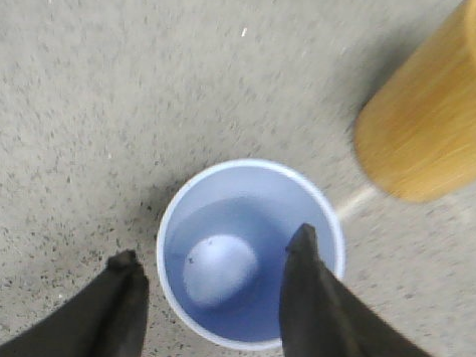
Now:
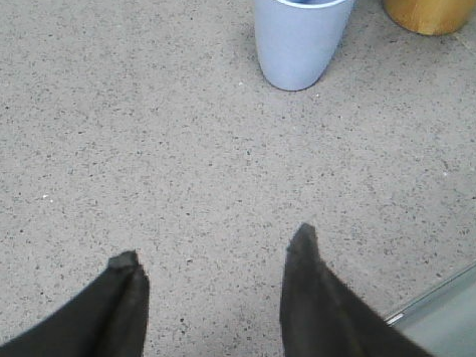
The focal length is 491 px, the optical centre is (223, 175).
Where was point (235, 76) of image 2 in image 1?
hidden
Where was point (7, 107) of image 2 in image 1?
out of view
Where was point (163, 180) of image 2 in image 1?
out of view
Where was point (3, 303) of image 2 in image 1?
out of view
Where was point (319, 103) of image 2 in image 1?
hidden
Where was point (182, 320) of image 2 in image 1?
out of view
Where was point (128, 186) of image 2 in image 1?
out of view
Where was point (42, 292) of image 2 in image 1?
out of view
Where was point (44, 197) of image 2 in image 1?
out of view
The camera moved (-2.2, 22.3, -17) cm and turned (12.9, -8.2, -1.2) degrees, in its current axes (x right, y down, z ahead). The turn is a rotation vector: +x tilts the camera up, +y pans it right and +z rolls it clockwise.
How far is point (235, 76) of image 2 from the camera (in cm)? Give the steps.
Same point in image 1: hidden, so can't triangulate
Estimated depth ≈ 44.4 cm
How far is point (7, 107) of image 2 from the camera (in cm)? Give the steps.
Same point in image 1: out of view, so can't triangulate
Estimated depth ≈ 43.1 cm
